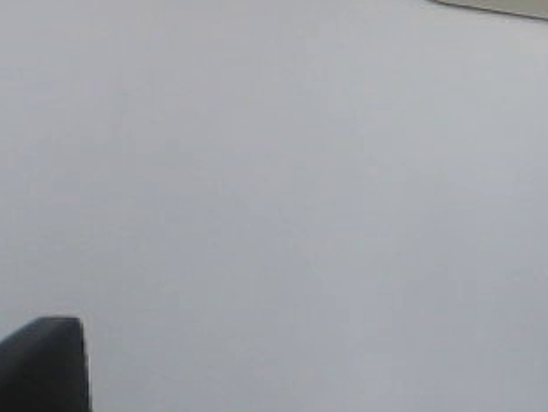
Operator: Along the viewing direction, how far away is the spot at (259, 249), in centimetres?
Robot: 39cm
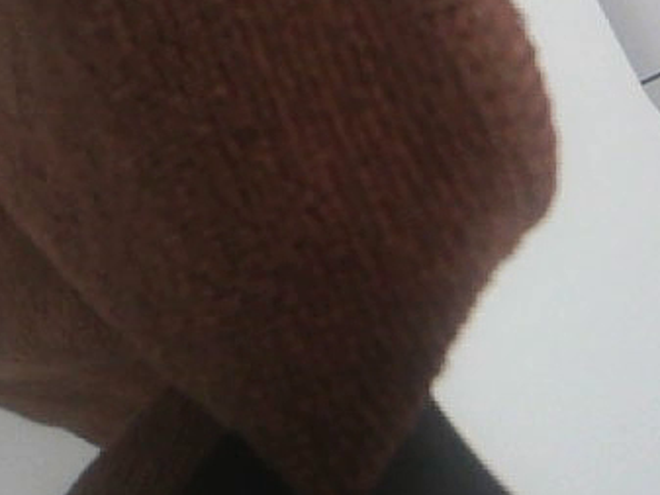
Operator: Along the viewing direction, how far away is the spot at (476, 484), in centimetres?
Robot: 9cm
